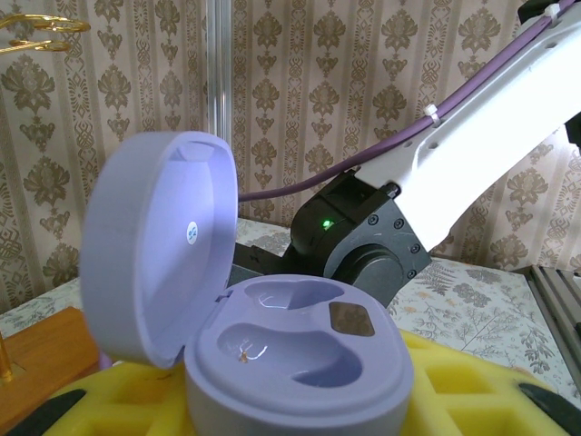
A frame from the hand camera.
Query: How far from the camera would you say the lid at pixel x=154, y=245 is?
a. 0.066 meters b. 0.122 meters
Result: a
Query: At what distance from the camera does the lilac case at pixel x=300, y=363 appear?
a. 0.141 meters b. 0.065 meters c. 0.662 meters d. 0.306 meters
Result: b
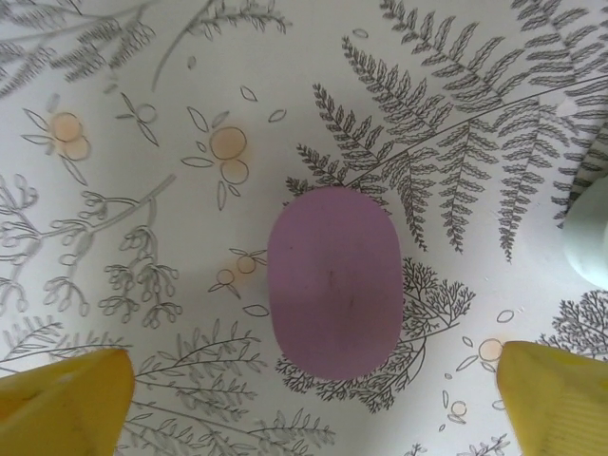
Query: How far from the camera would you say the point at x=585, y=66 is?
a. 0.451 meters b. 0.190 meters c. 0.293 meters d. 0.123 meters
Result: d
Query: At what distance from the camera does the mauve-pink egg-shaped charging case at pixel x=332, y=280 appear?
a. 0.133 meters b. 0.065 meters c. 0.271 meters d. 0.032 meters
Result: a
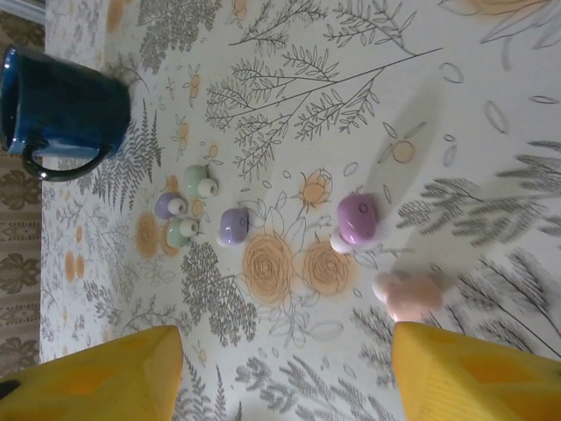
Query: How far from the camera would you say the point at x=130, y=395 is?
a. 0.015 meters b. 0.064 meters c. 0.031 meters
Result: b
Query: At what distance from the camera does the peach-pink earbud at pixel x=408, y=296 appear?
a. 0.068 meters b. 0.134 meters
Result: b
